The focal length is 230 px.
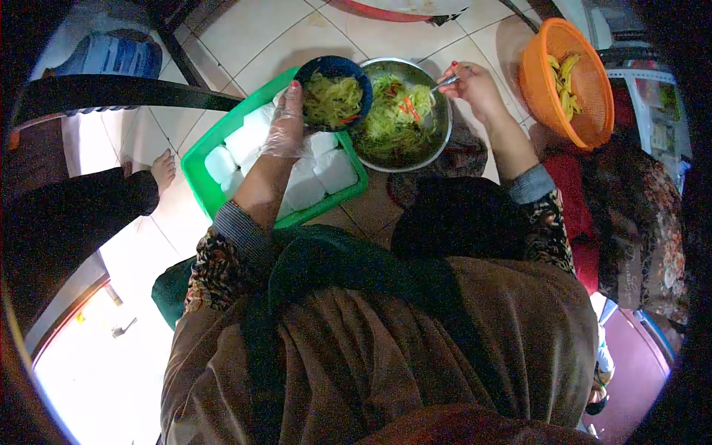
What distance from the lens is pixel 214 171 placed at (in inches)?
20.65

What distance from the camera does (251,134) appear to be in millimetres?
481

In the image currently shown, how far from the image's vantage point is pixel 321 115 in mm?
344

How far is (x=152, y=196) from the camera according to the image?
56.3 cm

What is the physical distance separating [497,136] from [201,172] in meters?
0.66

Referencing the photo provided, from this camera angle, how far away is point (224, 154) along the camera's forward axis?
19.93 inches

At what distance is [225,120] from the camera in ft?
1.37

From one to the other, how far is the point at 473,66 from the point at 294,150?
1.073ft

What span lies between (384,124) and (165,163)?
26.76 inches

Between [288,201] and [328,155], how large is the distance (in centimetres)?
13.8

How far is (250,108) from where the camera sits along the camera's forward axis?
1.408ft

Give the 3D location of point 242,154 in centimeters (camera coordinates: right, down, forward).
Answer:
(-26.8, -16.3, 50.7)

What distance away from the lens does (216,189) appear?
52.8cm

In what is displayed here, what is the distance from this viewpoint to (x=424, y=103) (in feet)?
1.12

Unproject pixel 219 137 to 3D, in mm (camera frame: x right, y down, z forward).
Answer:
(-322, -204, 467)

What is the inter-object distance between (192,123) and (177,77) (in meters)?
0.27

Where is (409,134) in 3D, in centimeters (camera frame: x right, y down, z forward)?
(13.7, -20.3, 50.2)
